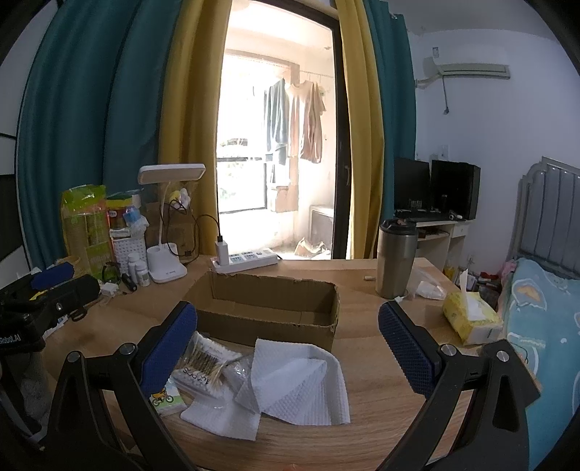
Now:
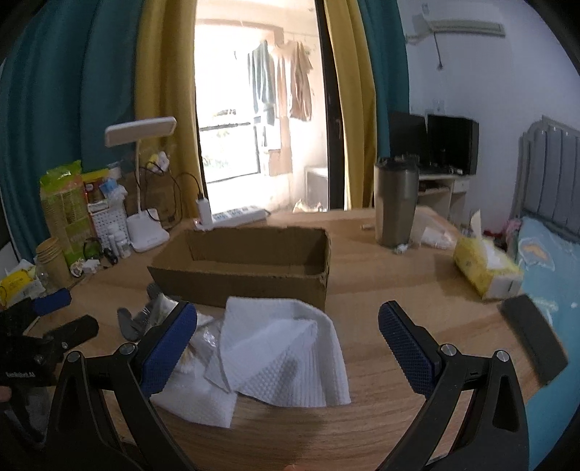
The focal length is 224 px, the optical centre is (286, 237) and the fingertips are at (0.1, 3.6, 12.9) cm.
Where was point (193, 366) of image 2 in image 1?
[223, 392]
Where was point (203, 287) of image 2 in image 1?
[230, 327]
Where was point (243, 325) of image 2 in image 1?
[269, 362]
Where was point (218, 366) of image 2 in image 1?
[248, 393]
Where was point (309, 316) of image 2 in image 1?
[320, 357]
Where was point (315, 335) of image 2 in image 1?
[324, 372]
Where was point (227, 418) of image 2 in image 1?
[253, 433]
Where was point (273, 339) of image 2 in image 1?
[292, 374]
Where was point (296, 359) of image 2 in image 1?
[310, 390]
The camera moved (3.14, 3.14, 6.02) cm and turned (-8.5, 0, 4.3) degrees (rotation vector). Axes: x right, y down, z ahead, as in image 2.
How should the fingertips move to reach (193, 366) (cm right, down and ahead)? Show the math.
Same point in image 1: (223, 392)
Lens distortion: too large to triangulate
Depth by eye ≈ 18.9 cm
Right of the camera ≈ -9.6 cm
Down from the camera ≈ 13.4 cm
Offset = (right, down, depth) - fingertips = (-9.6, 13.4, 18.9) - (0.1, 3.6, 12.9) = (-9.7, 9.8, 6.0) cm
Between the fingers? no
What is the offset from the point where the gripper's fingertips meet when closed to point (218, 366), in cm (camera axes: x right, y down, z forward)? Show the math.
Same point in image 1: (248, 393)
Lens distortion: too large to triangulate
Depth by eye ≈ 17.7 cm
Right of the camera ≈ -6.4 cm
Down from the camera ≈ 12.1 cm
Offset = (right, down, depth) - fingertips = (-6.4, 12.1, 17.7) - (0.1, 3.6, 12.9) = (-6.5, 8.5, 4.8) cm
Between the fingers? no
